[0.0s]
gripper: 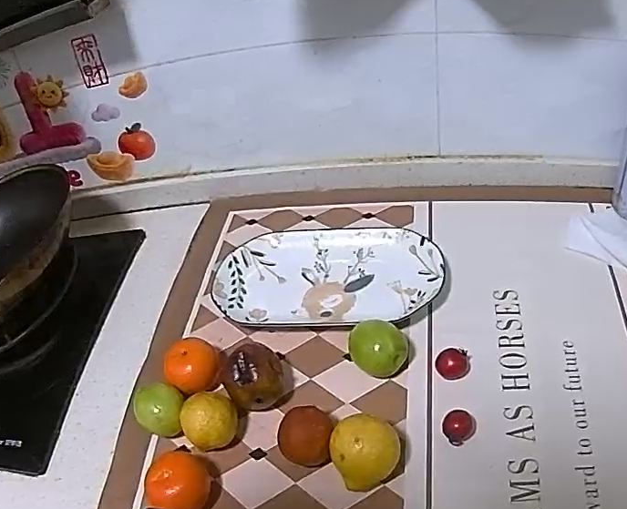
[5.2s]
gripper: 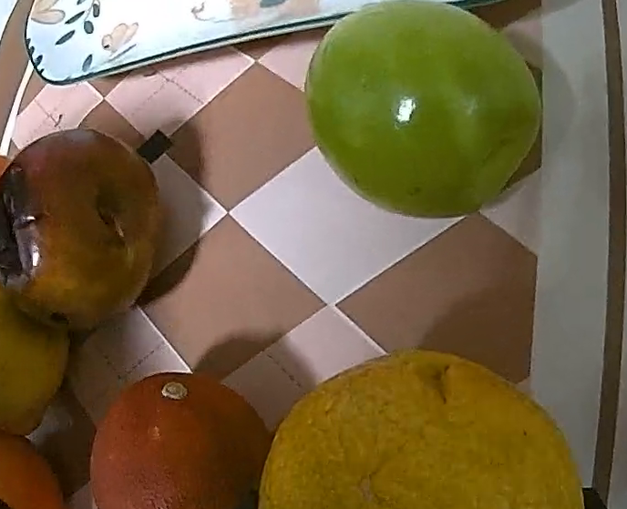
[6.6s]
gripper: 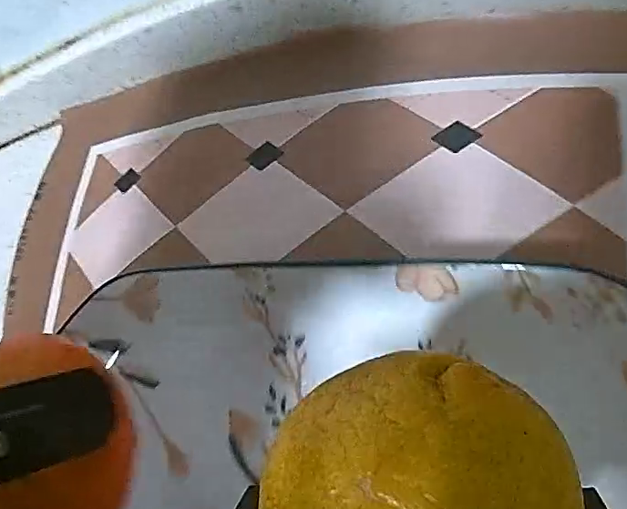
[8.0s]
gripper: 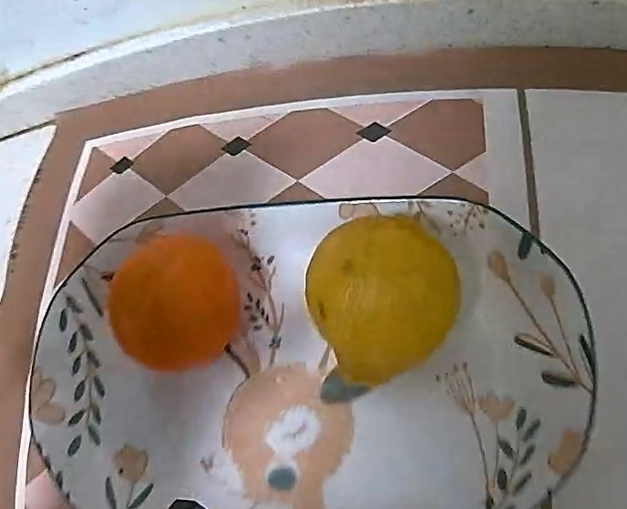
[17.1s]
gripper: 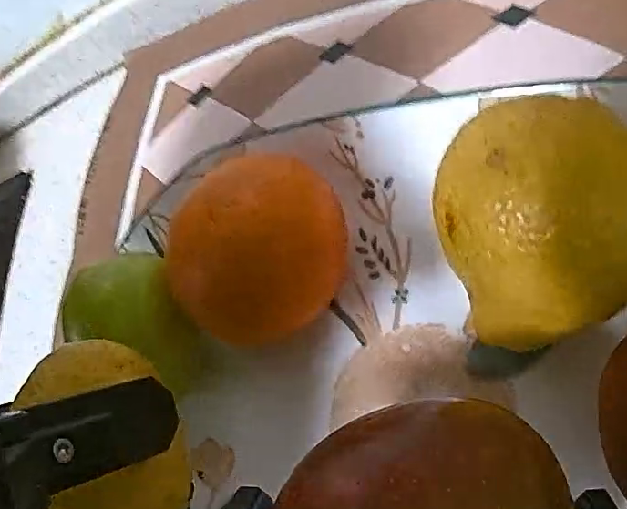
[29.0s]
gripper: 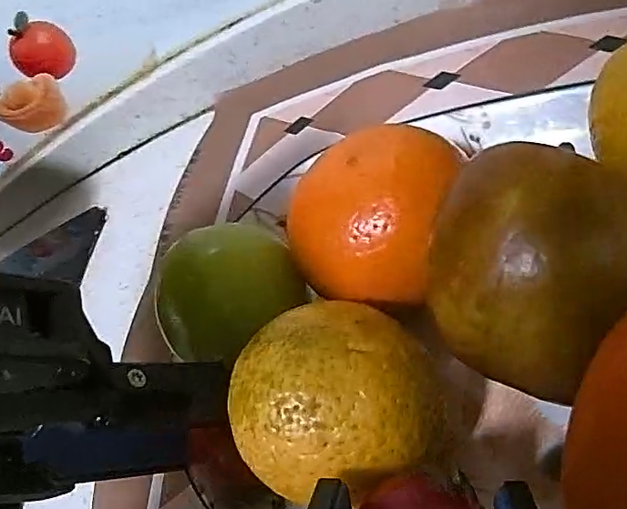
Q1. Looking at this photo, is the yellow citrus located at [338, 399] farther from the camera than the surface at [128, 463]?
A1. no

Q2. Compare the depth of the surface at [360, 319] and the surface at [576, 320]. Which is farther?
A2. the surface at [360, 319]

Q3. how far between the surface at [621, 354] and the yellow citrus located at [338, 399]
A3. 2.6 inches

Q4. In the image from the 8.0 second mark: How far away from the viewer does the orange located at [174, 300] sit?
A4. 9.3 inches

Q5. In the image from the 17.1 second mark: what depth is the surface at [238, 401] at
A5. 8.2 inches

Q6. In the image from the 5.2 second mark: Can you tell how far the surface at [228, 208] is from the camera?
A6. 7.6 inches

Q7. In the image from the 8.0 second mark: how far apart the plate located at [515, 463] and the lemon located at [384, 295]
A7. 3.5 inches

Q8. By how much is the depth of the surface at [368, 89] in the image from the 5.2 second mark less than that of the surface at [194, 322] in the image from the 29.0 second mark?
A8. 2.0 inches

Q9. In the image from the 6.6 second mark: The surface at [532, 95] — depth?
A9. 7.8 inches

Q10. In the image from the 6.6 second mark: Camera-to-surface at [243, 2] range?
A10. 9.3 inches

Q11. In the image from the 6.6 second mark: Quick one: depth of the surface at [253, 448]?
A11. 7.4 inches

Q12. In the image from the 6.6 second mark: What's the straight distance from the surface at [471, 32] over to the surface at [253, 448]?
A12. 7.3 inches

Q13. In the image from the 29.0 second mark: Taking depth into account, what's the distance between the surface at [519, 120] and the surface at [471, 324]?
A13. 4.2 inches

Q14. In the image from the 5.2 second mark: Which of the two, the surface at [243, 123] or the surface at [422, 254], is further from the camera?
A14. the surface at [243, 123]

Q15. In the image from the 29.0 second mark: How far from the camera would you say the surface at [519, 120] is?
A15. 7.5 inches

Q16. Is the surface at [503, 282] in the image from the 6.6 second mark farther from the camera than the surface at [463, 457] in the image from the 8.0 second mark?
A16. no

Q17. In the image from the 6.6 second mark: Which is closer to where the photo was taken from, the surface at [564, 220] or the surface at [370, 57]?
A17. the surface at [564, 220]

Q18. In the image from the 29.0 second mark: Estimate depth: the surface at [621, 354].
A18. 3.0 inches

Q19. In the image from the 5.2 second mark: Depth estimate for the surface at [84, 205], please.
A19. 6.3 inches

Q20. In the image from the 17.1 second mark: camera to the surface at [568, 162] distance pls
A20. 4.4 inches

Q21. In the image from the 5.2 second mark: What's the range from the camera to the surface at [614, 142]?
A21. 5.7 inches

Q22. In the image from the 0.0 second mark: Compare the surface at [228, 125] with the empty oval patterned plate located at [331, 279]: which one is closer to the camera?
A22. the empty oval patterned plate located at [331, 279]

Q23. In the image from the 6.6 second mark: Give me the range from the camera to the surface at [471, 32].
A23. 8.7 inches

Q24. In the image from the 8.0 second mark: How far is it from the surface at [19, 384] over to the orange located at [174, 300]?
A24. 6.2 inches

